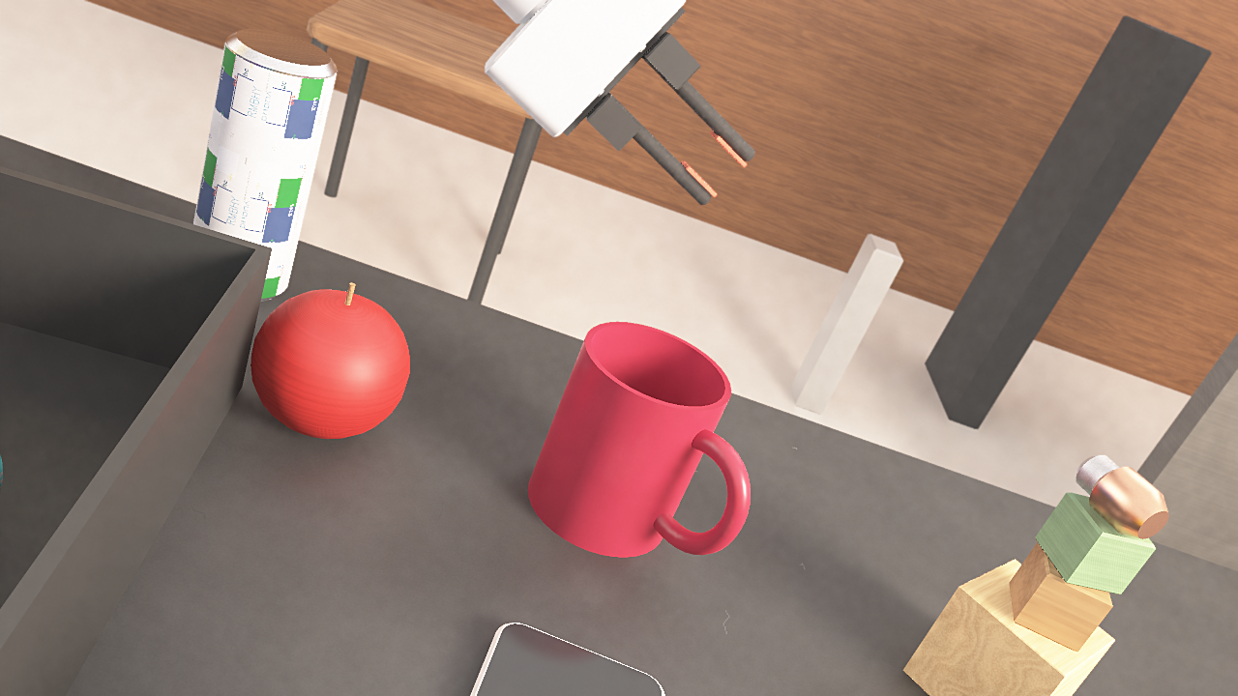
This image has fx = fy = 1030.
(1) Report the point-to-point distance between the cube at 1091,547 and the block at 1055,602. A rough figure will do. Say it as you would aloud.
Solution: three centimetres
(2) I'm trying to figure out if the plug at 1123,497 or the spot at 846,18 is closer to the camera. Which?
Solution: the plug at 1123,497
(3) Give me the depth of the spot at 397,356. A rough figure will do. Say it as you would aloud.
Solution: forty-six centimetres
